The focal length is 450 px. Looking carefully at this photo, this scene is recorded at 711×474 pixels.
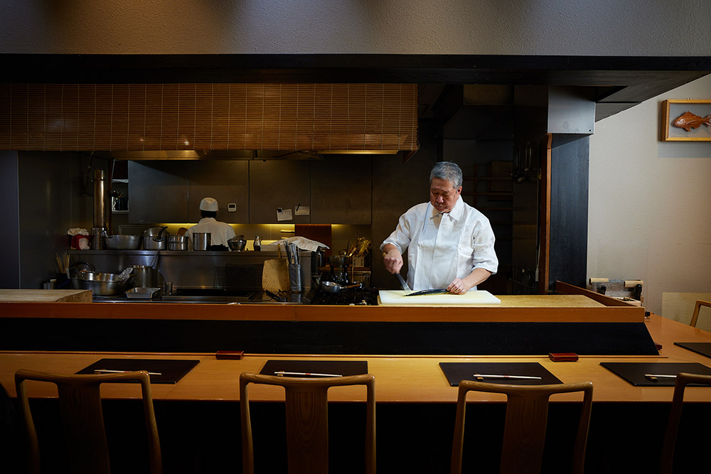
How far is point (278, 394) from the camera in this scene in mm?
1634

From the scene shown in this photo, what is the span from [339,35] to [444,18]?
0.49 metres

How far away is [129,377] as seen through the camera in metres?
1.31

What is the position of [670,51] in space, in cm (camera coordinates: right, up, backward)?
(146, 86, -207)

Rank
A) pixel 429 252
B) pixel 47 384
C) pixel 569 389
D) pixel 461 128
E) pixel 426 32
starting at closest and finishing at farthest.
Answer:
pixel 569 389 < pixel 47 384 < pixel 426 32 < pixel 429 252 < pixel 461 128

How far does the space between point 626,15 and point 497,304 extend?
1.47 m

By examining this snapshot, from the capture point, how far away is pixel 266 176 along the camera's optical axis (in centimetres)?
617

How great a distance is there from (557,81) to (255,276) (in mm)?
3221

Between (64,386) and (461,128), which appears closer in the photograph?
(64,386)

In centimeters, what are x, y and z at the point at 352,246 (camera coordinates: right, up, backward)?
(-5, -13, -639)

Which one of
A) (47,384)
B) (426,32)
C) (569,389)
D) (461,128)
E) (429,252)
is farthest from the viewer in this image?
(461,128)

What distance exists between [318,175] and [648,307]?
4068 mm

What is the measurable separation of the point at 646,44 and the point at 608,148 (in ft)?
6.57

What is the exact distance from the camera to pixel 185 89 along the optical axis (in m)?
3.43

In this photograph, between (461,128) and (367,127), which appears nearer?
(367,127)

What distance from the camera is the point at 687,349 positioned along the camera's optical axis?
2223 mm

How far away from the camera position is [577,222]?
330 cm

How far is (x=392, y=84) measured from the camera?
3.28 m

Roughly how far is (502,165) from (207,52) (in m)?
4.46

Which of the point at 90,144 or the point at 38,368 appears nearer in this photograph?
the point at 38,368

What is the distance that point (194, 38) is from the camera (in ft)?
6.81

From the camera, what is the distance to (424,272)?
10.1 feet

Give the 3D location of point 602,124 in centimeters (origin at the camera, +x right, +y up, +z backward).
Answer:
(214, 97, -386)
